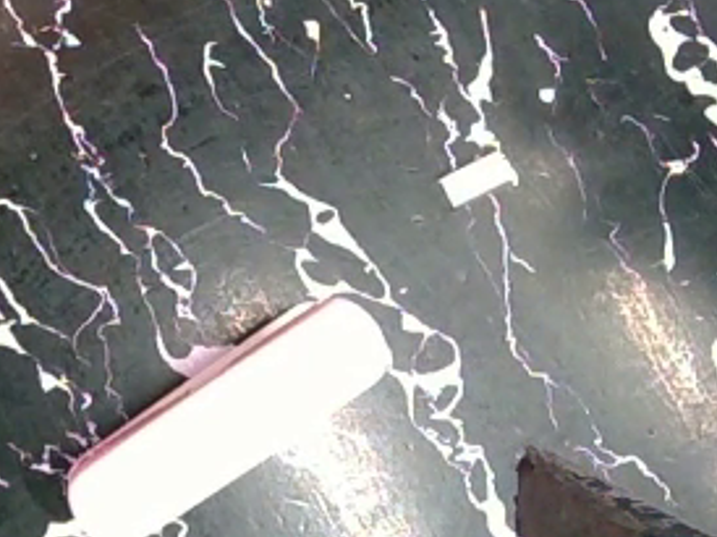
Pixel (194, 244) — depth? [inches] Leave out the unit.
13.5
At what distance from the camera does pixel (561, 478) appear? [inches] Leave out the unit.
5.3
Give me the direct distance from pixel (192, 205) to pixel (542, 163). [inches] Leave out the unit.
5.1
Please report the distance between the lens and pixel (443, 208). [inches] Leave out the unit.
14.7
